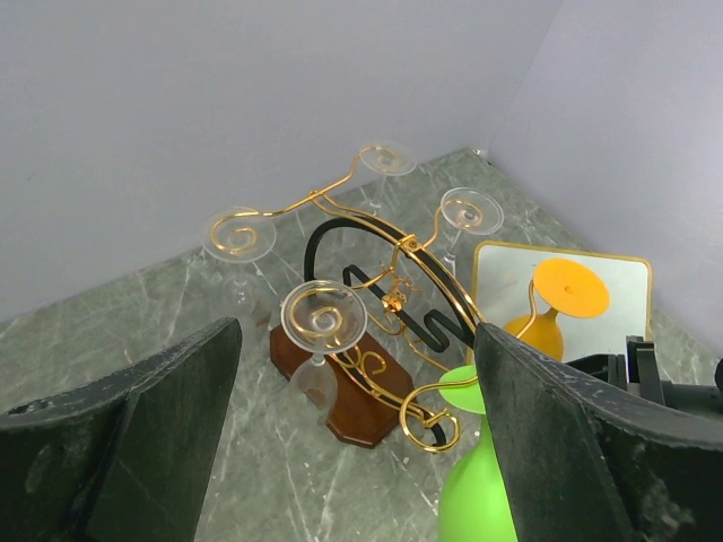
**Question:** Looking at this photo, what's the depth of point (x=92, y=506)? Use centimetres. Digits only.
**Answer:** 7

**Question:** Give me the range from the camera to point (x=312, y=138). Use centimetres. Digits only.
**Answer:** 70

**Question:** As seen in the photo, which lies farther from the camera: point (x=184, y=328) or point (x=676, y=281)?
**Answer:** point (x=676, y=281)

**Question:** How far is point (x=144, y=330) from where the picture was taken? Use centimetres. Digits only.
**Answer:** 61

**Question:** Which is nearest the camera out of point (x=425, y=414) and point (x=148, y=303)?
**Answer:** point (x=425, y=414)

